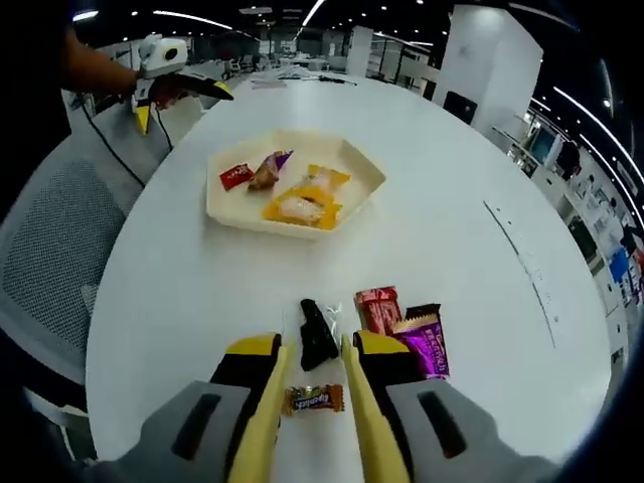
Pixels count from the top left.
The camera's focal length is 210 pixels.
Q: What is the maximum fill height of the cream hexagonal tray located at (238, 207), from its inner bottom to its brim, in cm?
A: 2.7 centimeters
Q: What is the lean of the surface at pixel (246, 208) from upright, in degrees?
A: 90°
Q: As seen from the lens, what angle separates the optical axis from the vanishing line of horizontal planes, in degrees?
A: 50°
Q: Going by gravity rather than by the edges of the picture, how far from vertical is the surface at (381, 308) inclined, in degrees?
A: 75°
